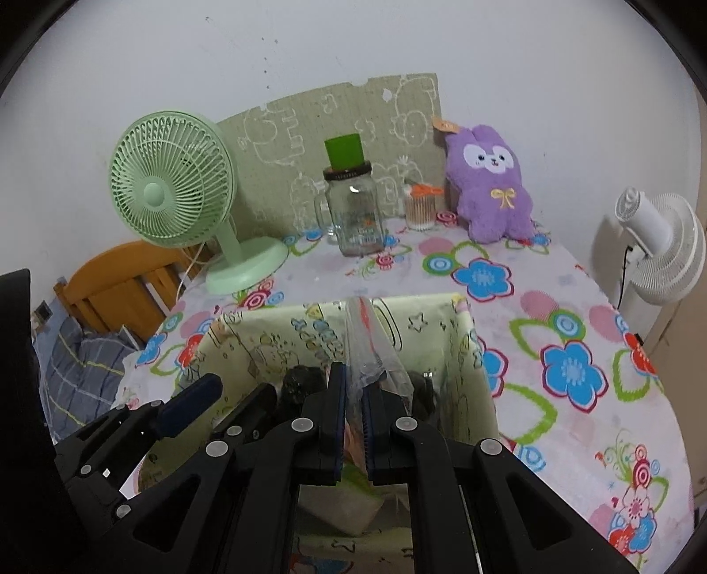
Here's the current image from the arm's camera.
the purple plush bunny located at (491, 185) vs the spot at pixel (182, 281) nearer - the purple plush bunny located at (491, 185)
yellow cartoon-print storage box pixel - (464, 353)
